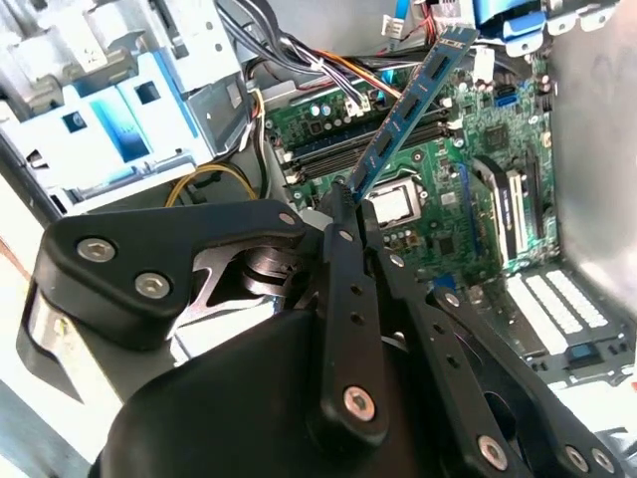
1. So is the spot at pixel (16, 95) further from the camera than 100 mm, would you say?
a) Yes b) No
a
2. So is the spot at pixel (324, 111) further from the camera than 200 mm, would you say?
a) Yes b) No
a
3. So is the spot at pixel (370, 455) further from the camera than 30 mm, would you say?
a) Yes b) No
a
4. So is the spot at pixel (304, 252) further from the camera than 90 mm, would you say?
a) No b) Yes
b
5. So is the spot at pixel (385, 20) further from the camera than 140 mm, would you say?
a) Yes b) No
a
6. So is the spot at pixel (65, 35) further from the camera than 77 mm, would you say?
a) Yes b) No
a
